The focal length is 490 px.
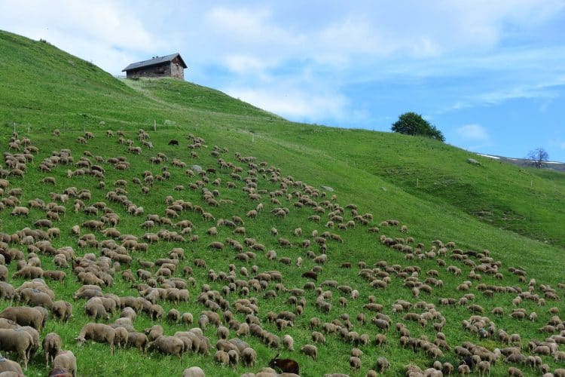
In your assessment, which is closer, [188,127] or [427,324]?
[427,324]

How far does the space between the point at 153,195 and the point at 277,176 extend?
14.9 meters

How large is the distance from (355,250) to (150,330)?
2208cm

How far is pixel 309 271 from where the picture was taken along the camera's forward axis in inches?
1187

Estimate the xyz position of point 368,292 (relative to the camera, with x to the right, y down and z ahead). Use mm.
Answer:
(5074, 6093, 28766)

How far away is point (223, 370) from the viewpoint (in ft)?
48.9

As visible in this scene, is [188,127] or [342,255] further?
[188,127]

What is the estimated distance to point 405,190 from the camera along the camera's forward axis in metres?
69.2

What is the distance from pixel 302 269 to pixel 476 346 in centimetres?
1116

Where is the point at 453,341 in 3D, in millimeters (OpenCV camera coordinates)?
(8433, 7544, 24062)

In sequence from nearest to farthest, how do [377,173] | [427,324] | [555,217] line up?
[427,324] → [555,217] → [377,173]

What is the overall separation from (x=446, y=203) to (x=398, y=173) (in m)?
11.5

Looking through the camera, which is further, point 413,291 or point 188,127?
point 188,127

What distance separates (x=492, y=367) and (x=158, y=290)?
49.4ft

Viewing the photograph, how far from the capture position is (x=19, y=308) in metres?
13.5

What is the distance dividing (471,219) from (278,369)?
48237mm

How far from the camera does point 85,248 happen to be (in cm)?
2548

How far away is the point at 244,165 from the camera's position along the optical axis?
50656 mm

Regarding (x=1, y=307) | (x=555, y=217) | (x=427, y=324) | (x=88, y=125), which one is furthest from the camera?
(x=555, y=217)

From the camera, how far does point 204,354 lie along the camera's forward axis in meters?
15.9

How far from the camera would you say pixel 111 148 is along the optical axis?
148 feet

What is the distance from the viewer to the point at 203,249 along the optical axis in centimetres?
2988

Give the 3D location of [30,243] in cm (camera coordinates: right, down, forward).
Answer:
(-1222, 265, 2372)
